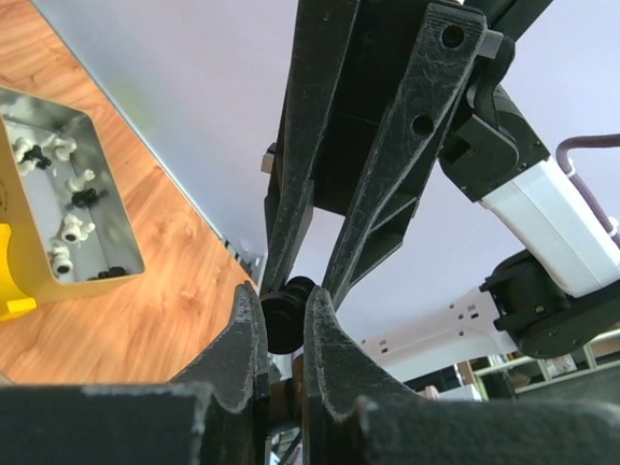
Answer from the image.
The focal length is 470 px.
**Camera distance of point (512, 10)? Tell me briefly.**
Somewhere near 9.6 in.

**Measure how far point (221, 136) and point (461, 51) are from each other. Tell me briefly.**
Best guess: 23.9 in.

**Estimate how far from the lens point (221, 136) is. Tell me briefly.**
Estimated at 28.9 in.

**Figure out whether point (177, 235) or point (379, 200) is nearer the camera. Tell me briefly.**
Point (379, 200), I think.

